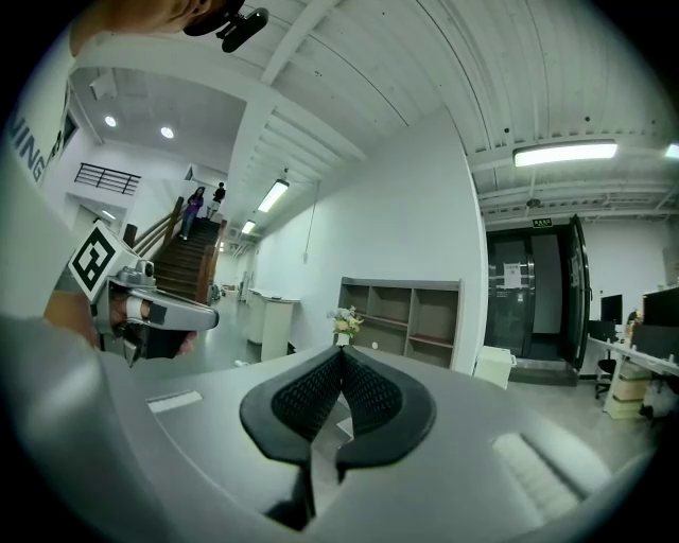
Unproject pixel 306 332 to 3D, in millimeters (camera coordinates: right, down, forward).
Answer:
(-405, 746, 1773)

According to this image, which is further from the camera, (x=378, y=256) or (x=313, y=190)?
(x=313, y=190)

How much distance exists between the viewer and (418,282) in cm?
93.2

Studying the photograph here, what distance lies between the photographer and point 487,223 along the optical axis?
2289mm

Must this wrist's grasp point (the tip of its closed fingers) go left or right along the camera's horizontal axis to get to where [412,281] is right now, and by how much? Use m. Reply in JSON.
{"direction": "right", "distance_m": 0.463}

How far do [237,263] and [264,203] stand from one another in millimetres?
3546

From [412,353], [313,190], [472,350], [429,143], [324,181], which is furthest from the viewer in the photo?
[313,190]

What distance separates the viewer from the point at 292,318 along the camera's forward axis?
2.090 metres

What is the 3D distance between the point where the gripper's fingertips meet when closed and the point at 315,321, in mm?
1679

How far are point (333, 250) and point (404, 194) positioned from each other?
88.7cm

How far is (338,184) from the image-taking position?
1.902 m

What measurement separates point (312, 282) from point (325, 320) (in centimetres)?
52.0

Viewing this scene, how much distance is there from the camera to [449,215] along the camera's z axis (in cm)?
85.7

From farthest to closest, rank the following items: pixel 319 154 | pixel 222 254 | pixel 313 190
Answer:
pixel 222 254
pixel 313 190
pixel 319 154

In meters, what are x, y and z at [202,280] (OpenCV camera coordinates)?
(-2.108, 0.180, 1.984)

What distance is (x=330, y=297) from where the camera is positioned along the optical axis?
1572mm

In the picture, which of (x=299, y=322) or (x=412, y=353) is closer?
(x=412, y=353)

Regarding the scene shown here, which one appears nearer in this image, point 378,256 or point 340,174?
point 378,256

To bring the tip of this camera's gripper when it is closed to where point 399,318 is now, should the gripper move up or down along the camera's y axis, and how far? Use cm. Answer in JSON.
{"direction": "down", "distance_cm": 27.4}

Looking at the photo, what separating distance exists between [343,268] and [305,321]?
841 mm

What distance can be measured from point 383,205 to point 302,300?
1443 millimetres

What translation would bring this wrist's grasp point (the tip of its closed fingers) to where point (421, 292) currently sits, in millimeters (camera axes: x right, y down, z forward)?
(496, 89, 797)

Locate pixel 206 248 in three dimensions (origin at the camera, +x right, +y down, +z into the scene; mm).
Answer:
(-2058, -307, 2020)

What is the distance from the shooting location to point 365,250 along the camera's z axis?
1.344 m

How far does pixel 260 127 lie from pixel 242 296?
15.549 feet

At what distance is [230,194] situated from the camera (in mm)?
2582

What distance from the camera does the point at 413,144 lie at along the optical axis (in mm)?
1142
